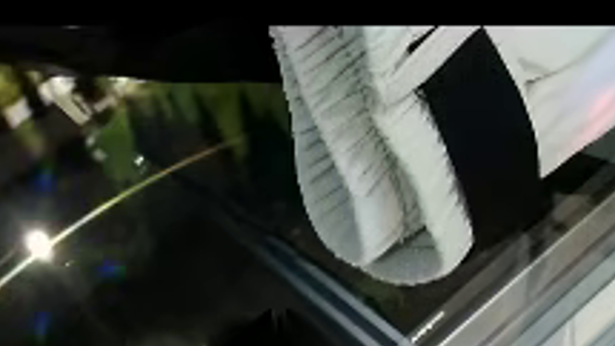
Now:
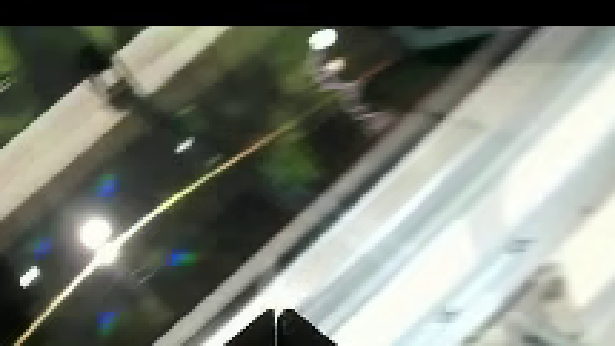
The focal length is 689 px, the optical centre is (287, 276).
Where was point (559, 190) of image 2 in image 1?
[602, 319]
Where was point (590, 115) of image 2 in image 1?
out of view
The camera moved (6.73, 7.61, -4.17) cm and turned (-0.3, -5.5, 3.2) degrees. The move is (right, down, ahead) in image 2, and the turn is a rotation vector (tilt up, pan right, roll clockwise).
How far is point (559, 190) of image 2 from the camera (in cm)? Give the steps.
In image 1: (602, 319)
Lens distortion: small
With the camera's turn undone = (602, 319) rotated by (0.3, 5.5, -3.2) degrees = (688, 297)
Disparity in x = 688 - 559 = 129 px
Pixels from centre = 688 - 287 = 401 px
Depth = (focal length * move right - pixels from centre * move ahead) / disparity = (689 * 6.73 - 401 * (-4.17)) / 129 = (4636.97 - (-1672.17)) / 129 = 6309.14 / 129 = 48.9 cm
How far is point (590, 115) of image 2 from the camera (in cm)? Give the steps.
In image 1: out of view, so can't triangulate
Depth by eye ~ 48.4 cm
